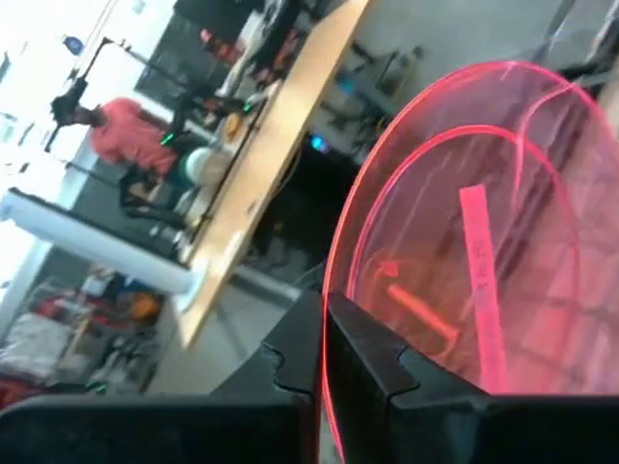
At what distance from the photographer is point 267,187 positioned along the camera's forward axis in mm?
1794

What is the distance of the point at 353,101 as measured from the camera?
124.44 inches

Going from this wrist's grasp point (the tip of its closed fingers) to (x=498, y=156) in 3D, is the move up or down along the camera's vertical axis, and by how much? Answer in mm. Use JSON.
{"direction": "up", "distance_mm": 46}

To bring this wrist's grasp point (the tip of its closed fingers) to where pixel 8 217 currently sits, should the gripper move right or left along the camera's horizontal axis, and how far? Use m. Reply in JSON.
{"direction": "left", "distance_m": 1.219}

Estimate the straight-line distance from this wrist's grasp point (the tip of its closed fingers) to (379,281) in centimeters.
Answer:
2.7

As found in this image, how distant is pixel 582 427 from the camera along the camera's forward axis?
1.44 inches

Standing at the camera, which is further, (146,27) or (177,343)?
(177,343)

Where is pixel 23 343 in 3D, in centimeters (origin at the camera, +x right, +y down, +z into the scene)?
(-322.6, 126.0, 447.8)

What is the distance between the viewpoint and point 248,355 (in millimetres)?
3076

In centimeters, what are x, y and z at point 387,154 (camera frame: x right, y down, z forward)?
(2.2, -2.3, 12.3)

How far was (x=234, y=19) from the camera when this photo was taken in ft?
8.83

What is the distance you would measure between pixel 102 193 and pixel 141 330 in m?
2.79

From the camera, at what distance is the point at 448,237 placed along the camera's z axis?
0.14 meters

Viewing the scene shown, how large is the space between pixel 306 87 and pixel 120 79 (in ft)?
6.18

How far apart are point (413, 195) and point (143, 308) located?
19.284 feet

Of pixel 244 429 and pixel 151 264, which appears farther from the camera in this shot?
pixel 151 264

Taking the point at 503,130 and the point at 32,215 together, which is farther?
the point at 32,215

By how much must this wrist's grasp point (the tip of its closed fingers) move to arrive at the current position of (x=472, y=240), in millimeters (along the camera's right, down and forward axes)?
(52, -17, 36)

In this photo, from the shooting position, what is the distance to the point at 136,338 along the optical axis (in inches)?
205.17

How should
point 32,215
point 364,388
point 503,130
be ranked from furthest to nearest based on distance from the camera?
point 32,215
point 503,130
point 364,388

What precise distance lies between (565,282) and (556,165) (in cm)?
4.4

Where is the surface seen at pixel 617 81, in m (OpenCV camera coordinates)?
(0.369, -0.181, 0.522)

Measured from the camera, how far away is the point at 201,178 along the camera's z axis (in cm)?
247.4

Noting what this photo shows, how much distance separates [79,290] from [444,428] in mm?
5678

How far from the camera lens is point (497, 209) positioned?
148mm

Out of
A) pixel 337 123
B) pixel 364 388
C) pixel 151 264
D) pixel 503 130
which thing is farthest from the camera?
pixel 337 123

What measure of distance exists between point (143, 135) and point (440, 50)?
208.9 cm
